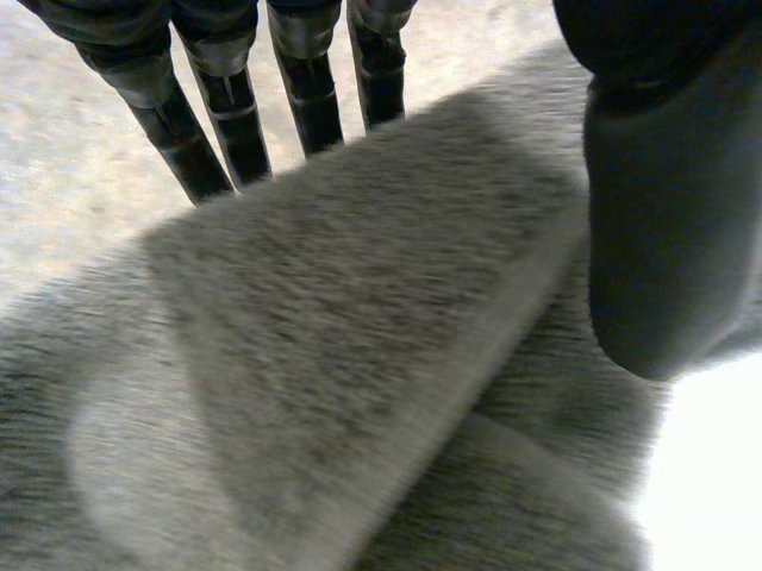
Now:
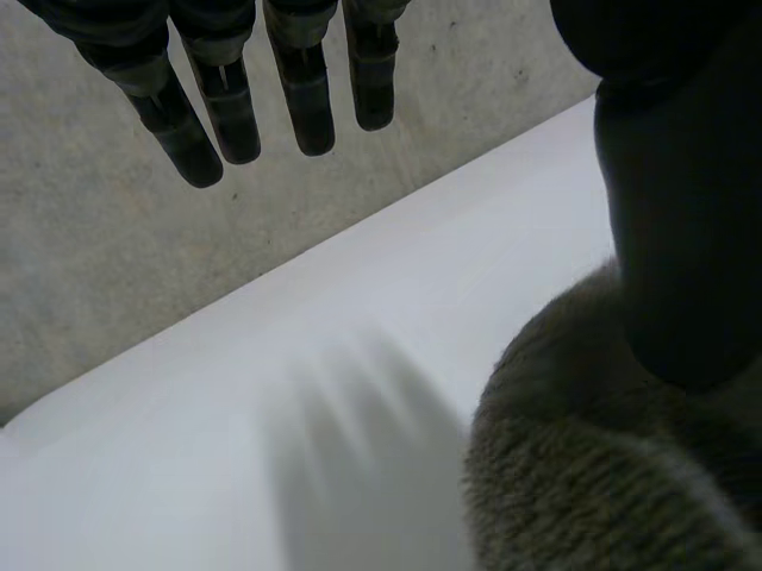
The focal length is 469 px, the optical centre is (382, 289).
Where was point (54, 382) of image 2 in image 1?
out of view
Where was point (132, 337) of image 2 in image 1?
out of view
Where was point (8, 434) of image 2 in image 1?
out of view
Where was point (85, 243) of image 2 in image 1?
out of view
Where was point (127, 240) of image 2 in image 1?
out of view
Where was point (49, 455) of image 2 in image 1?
out of view
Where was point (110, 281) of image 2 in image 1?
out of view
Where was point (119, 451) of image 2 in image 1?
out of view
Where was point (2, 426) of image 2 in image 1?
out of view
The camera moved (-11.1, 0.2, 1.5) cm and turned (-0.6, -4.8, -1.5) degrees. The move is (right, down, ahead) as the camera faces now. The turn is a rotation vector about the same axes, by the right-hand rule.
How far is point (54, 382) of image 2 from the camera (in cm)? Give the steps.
In image 1: out of view, so can't triangulate
Depth by eye ≈ 54.1 cm
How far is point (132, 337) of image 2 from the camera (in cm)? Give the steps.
In image 1: out of view, so can't triangulate
Depth by eye ≈ 55.8 cm
